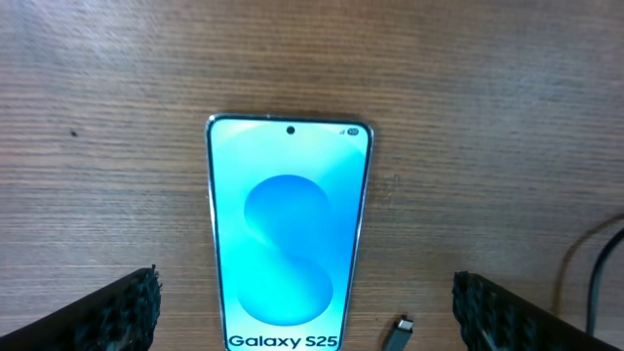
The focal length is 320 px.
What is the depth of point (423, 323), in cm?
20.0
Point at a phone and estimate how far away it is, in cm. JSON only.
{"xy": [289, 162], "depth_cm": 13.9}
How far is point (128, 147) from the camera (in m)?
0.138
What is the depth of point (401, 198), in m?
0.160
